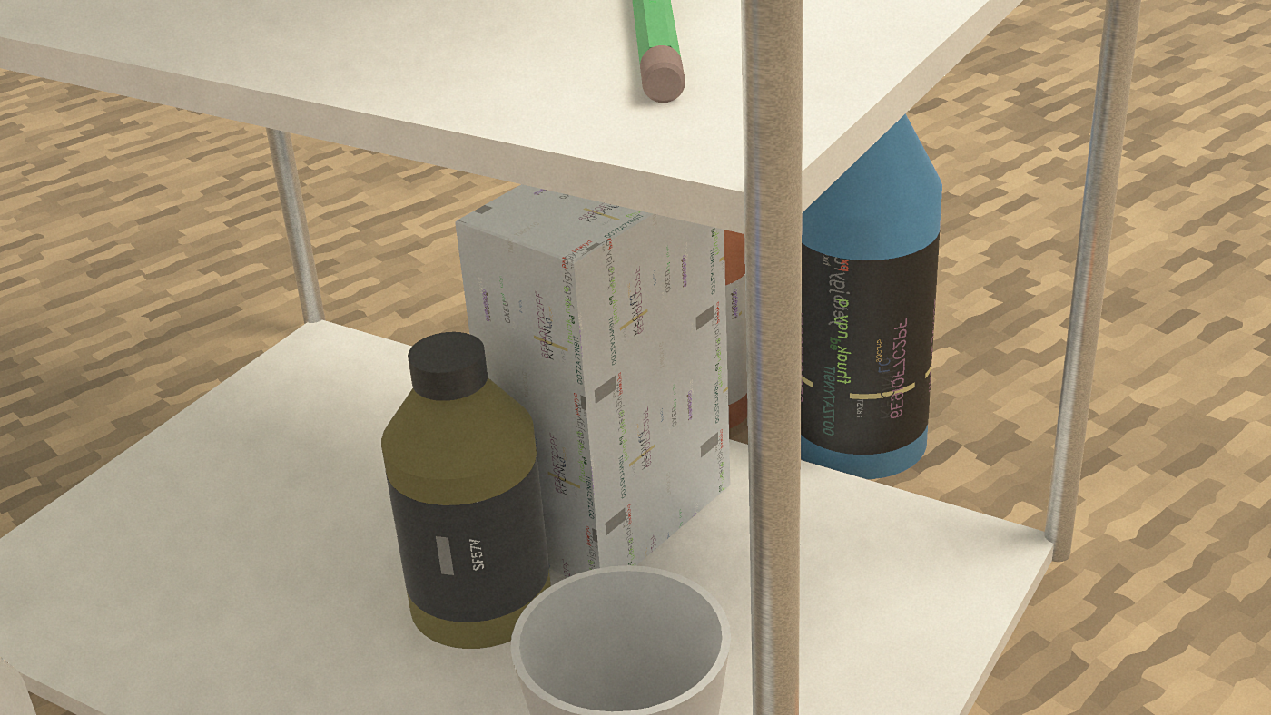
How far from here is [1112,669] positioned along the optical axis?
0.625 m

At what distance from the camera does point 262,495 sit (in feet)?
2.424

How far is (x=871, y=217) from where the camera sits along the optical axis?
66.5 cm

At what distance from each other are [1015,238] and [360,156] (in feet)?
1.513

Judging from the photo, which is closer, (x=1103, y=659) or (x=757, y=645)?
(x=757, y=645)

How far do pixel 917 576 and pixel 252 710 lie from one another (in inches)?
11.22

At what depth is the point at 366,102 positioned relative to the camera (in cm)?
37.9

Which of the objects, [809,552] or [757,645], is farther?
[809,552]

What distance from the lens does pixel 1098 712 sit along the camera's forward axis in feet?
1.985

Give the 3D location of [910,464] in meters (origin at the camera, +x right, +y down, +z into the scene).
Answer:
(0.134, 0.052, 0.746)

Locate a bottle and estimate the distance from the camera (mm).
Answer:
[871, 310], 690 mm

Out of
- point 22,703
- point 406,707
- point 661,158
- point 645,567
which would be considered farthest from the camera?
point 406,707

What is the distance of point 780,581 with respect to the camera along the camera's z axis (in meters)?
0.372

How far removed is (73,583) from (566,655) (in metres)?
0.264

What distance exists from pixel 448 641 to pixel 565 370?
0.423ft

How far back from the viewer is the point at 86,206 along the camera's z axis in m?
1.045

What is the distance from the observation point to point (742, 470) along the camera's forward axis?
2.413 ft

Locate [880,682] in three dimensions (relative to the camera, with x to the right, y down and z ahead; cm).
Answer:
(9.8, 13.0, 61.1)
